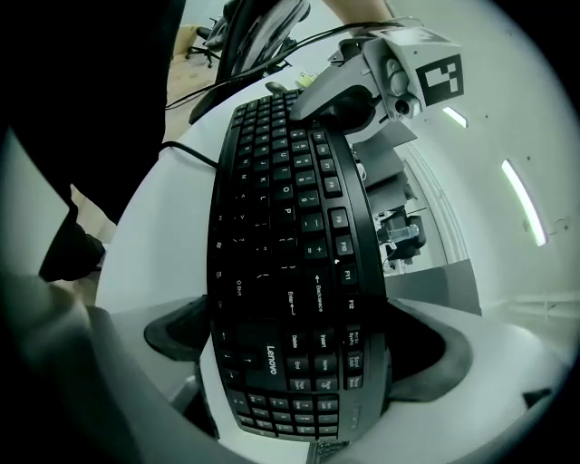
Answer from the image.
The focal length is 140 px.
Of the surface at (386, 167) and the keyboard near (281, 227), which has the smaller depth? the keyboard near (281, 227)
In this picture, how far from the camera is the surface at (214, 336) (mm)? 94 millimetres
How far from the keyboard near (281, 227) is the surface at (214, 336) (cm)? 11.4 centimetres
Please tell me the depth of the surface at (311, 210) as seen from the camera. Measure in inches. 4.4 inches
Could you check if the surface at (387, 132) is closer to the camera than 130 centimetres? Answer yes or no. yes
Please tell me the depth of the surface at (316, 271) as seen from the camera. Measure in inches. 3.9 inches
